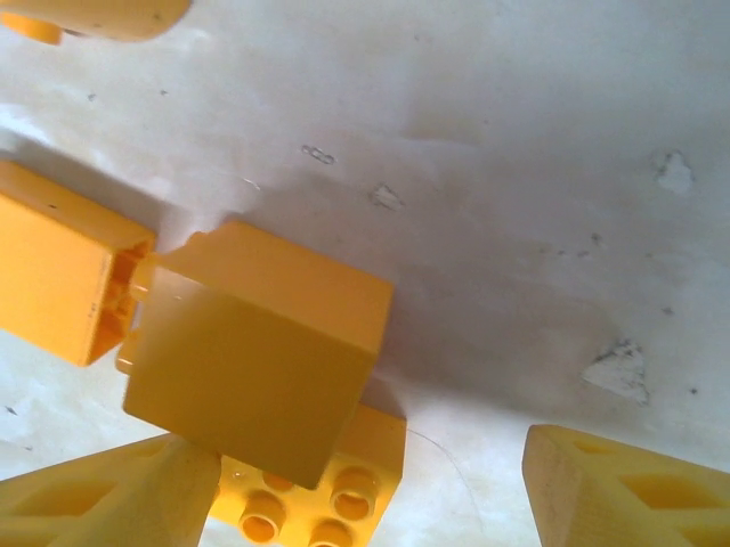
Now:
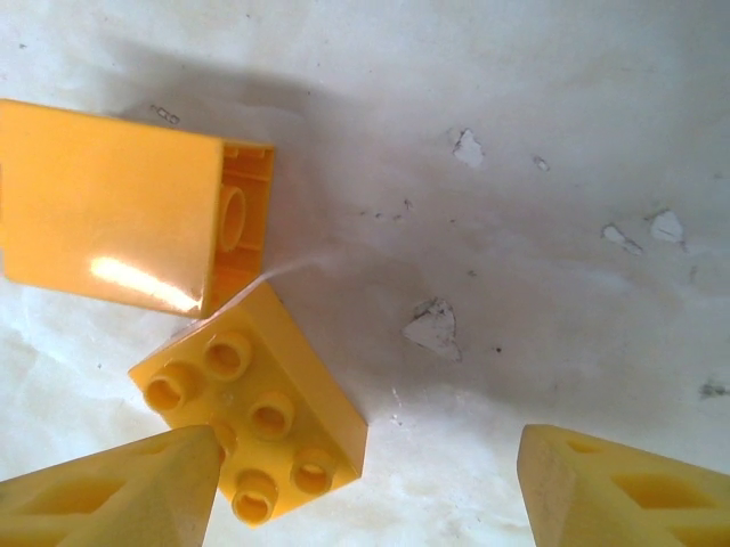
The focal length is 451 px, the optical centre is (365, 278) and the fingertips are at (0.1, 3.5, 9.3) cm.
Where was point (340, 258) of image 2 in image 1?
[515, 300]
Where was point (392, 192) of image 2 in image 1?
[580, 226]
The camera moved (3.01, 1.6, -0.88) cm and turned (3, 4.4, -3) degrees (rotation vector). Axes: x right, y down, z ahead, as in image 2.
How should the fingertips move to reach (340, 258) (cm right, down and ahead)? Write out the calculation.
In image 1: (515, 300)
Lens distortion: small
Corrected for the turn = (515, 300) rotated by (-3, -4.4, 3) degrees = (476, 330)
Parallax in x = 476 - 340 = 136 px
Pixels from centre = 476 - 365 = 111 px
Depth = (focal length × move right - pixels from centre × move ahead) / parallax = (451 × 3.01 - 111 × (-0.88)) / 136 = (1357.51 - (-97.68)) / 136 = 1455.19 / 136 = 10.7 cm
Right of the camera = (x - centre x) × depth / focal length = (340 - 365) × 10.7 / 451 = -0.6 cm
Down from the camera = (y - centre y) × depth / focal length = (258 - 278) × 10.7 / 451 = -0.5 cm
Offset = (right, down, depth) - fingertips = (-0.6, -0.5, 10.7) - (0.1, 3.5, 9.3) = (-0.7, -4.0, 1.4) cm
Between the fingers? no
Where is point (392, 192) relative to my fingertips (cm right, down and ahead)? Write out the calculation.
In image 1: (580, 226)
Lens distortion: small
Corrected for the turn = (580, 226) rotated by (-3, -4.4, 3) degrees = (540, 261)
Parallax in x = 540 - 392 = 148 px
Pixels from centre = 540 - 365 = 175 px
Depth = (focal length × move right - pixels from centre × move ahead) / parallax = (451 × 3.01 - 175 × (-0.88)) / 148 = (1357.51 - (-154)) / 148 = 1511.51 / 148 = 10.2 cm
Right of the camera = (x - centre x) × depth / focal length = (392 - 365) × 10.2 / 451 = 0.6 cm
Down from the camera = (y - centre y) × depth / focal length = (192 - 278) × 10.2 / 451 = -1.9 cm
Offset = (right, down, depth) - fingertips = (0.6, -1.9, 10.2) - (0.1, 3.5, 9.3) = (0.5, -5.4, 0.9) cm
Between the fingers? no
